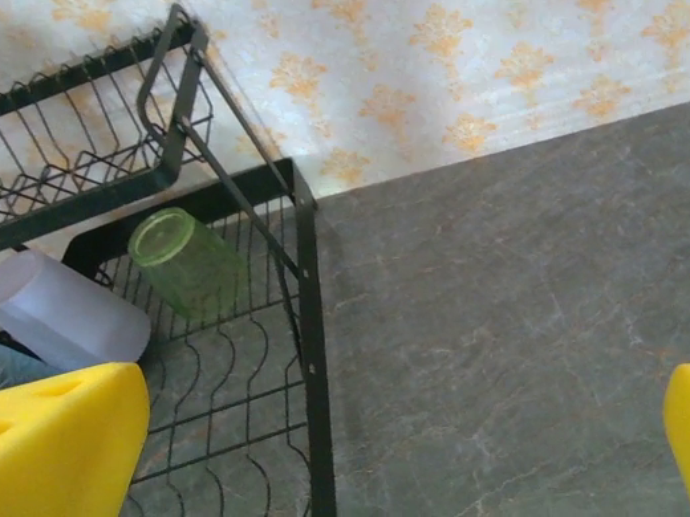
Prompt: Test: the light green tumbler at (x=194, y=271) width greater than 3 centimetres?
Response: Yes.

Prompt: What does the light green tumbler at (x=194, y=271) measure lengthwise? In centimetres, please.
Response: 11.8 centimetres.

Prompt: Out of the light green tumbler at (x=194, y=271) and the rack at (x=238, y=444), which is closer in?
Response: The rack.

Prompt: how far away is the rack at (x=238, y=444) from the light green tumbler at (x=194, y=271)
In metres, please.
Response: 0.159 metres.

